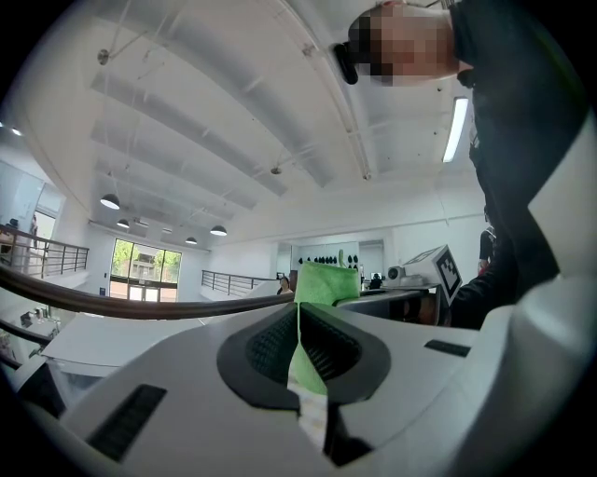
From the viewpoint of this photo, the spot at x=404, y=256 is 2.60m away.
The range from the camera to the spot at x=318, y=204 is 3.65m.
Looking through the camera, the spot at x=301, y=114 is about 1.94m away.
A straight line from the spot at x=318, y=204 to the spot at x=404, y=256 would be 2.40m long.
